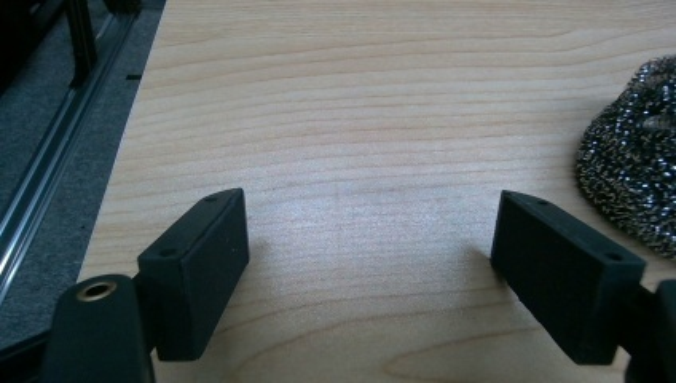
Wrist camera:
Depth comparison between the surface at column 571, row 144 and the floor rail at column 50, row 168: which is farther?
Answer:
The floor rail at column 50, row 168
Say which is more distant from the camera: the surface at column 613, row 211 or the surface at column 657, row 16.
Answer:
The surface at column 657, row 16
From where the camera sits, does the surface at column 636, row 138 lie nearer than the surface at column 592, row 307? (Y/N)
Answer:
N
What's the depth to the ball at column 633, row 169? Measure in mm. No need to be exact.
Answer:
About 96 millimetres
Depth estimate for the surface at column 259, row 217, please. Measure in mm. No need to be exact.
Answer:
About 112 millimetres
Quick one: depth of the surface at column 589, row 291? Measure in mm. No need to be exact.
Answer:
About 62 millimetres
